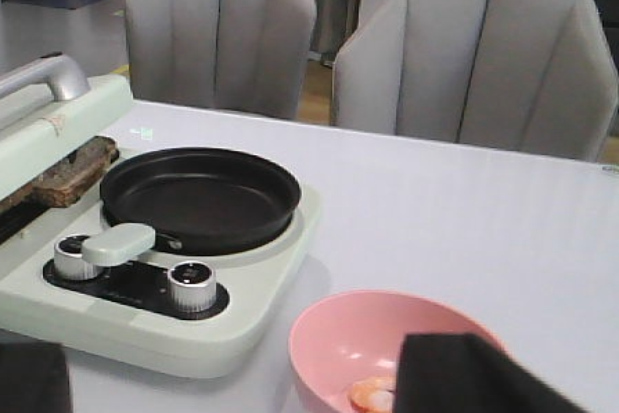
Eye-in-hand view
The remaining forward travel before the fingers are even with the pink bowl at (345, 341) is 29 cm.
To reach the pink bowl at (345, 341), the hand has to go right.
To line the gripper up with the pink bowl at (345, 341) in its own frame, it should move 8 cm to the right and 17 cm down.
